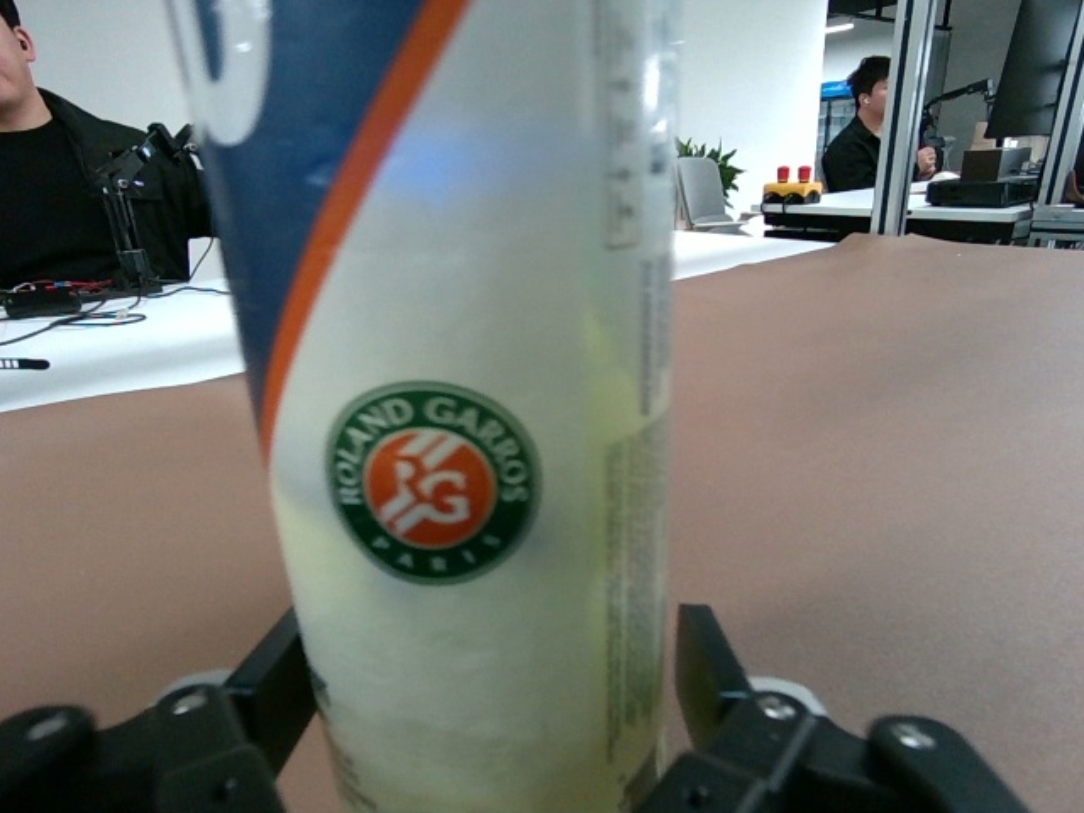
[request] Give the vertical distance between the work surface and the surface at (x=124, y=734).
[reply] 7.9 centimeters
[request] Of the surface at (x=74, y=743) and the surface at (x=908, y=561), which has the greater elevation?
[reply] the surface at (x=74, y=743)
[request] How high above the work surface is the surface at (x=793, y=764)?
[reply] 7.6 centimeters
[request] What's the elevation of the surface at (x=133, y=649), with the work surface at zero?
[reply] 0.0 centimeters
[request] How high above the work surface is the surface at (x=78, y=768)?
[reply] 7.9 centimeters
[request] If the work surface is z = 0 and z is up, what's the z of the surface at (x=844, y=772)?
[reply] 7.5 centimeters
